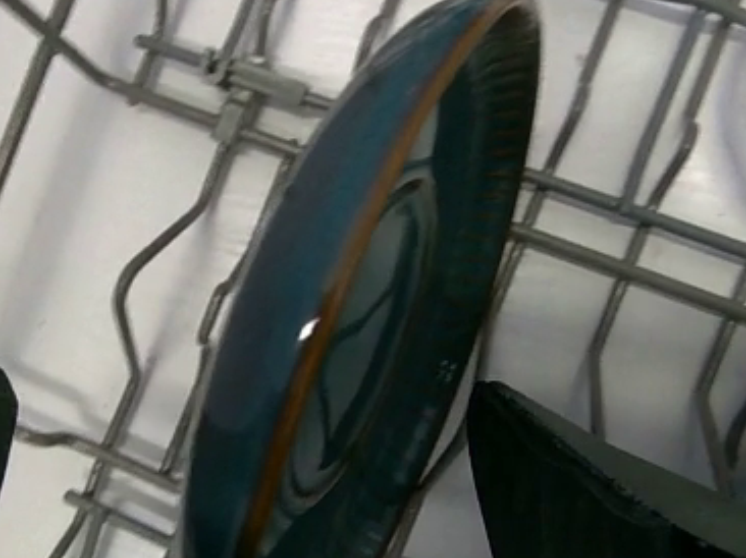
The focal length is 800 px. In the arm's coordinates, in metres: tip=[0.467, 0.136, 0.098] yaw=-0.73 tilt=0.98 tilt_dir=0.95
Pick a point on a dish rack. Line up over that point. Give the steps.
Dish rack: at (651, 310)
Spot straight below the gripper: (295, 388)
Error right in the image ≈ 0.097 m
Error up in the image ≈ 0.022 m
Image right, in the arm's axes = (cos(yaw), sin(yaw)) = (cos(-0.73), sin(-0.73)) = (0.745, -0.667)
Image up, in the arm's axes = (-sin(yaw), cos(yaw)) = (0.667, 0.745)
Move = error right · image right + error up · image up = 0.097 · (0.745, -0.667) + 0.022 · (0.667, 0.745) = (0.087, -0.048) m
Target = tip + move = (0.467, 0.136) + (0.087, -0.048) = (0.554, 0.088) m
Distance to move = √(0.087² + (-0.048)²) = 0.099 m
Already lined up (within 0.02 m)? 0.099 ≥ 0.02, so no
